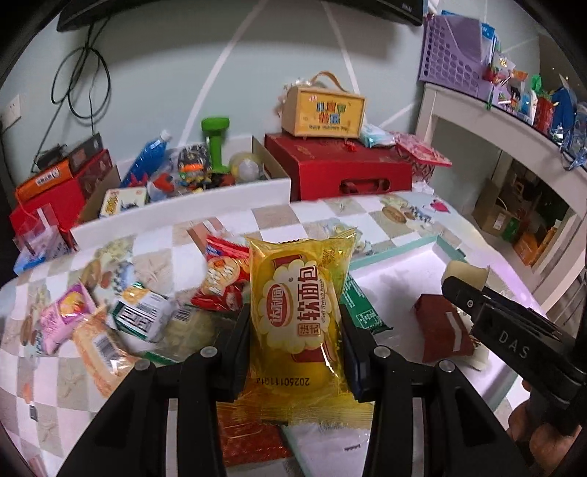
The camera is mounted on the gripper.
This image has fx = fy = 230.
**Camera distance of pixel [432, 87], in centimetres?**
50.2 centimeters

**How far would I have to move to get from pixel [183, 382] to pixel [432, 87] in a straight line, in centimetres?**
91.3 centimeters

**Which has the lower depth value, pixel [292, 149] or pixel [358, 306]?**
pixel [358, 306]

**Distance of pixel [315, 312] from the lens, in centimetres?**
8.6 centimeters

